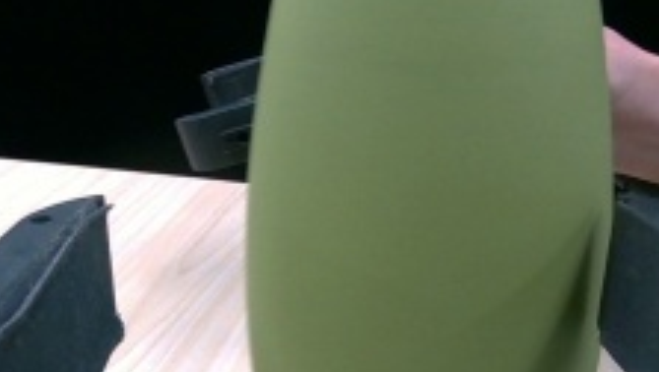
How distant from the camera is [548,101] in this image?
0.320 feet

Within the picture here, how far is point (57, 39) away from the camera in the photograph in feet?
3.956

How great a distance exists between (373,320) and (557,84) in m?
0.046

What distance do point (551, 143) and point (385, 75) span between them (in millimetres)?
28

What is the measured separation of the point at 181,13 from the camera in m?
1.112

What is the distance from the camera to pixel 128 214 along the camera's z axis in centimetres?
46.0

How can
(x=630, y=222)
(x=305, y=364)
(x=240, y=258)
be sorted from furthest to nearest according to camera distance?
1. (x=240, y=258)
2. (x=305, y=364)
3. (x=630, y=222)

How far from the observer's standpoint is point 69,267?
8.2 cm

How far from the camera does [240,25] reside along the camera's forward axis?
1.093 meters

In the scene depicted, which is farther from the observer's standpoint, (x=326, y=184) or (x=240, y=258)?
(x=240, y=258)

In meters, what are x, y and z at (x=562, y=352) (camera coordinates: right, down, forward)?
(0.035, 0.025, 0.096)

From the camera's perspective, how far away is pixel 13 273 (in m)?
0.073

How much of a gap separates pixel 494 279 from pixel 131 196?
1.392ft

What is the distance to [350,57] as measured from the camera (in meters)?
0.094

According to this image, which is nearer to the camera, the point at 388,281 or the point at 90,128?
the point at 388,281

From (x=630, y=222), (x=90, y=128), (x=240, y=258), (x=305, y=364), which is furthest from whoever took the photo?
(x=90, y=128)

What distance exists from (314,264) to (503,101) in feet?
0.127

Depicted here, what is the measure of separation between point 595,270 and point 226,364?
249 millimetres

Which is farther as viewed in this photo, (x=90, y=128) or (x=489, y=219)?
(x=90, y=128)

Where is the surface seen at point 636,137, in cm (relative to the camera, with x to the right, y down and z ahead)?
(13.1, -2.1, 27.8)

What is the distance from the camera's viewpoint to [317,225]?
10.2cm

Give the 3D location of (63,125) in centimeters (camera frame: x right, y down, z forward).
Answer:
(-55.0, -12.5, 129.9)

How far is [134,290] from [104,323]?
291mm
